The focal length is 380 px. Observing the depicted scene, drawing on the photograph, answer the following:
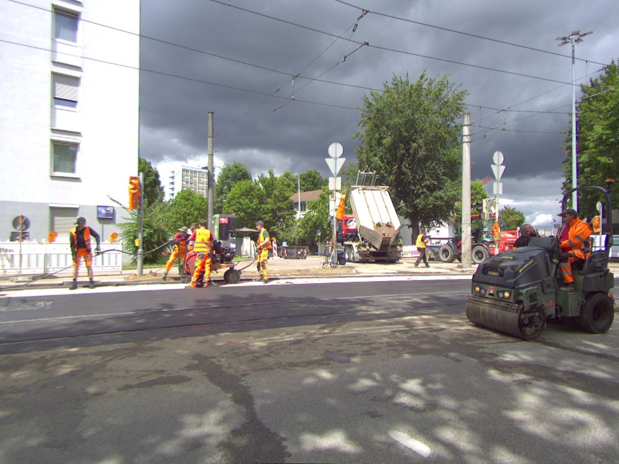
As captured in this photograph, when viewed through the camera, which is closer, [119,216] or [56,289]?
[56,289]

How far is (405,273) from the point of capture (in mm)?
13969

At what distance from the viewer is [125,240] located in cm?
1533

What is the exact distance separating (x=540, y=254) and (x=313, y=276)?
7462mm

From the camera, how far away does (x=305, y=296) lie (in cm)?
865

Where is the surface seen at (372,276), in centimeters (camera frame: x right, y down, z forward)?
(214, 147, 1309)

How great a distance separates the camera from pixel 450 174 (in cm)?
4330

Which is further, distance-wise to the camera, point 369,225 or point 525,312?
point 369,225

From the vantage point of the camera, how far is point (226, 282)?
35.4 feet

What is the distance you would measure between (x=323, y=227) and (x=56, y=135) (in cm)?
3572

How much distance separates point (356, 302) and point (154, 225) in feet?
34.6

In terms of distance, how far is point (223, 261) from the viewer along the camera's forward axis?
35.7 feet

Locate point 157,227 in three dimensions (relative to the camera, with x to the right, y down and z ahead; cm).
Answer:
(-634, -16, 1563)

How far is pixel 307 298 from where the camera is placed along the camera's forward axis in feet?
27.3

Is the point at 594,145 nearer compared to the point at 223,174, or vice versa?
the point at 594,145

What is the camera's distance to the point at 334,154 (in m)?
15.6

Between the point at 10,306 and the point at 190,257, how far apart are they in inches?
168

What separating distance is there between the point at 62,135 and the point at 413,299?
15818mm

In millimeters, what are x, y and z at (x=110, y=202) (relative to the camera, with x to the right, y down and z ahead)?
(-9047, -1276, 16990)

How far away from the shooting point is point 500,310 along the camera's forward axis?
589 cm

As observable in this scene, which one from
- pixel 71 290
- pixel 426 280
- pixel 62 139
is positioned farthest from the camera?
pixel 62 139

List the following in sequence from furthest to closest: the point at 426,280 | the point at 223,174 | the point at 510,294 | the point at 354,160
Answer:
1. the point at 223,174
2. the point at 354,160
3. the point at 426,280
4. the point at 510,294

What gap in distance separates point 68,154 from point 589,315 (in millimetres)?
18856
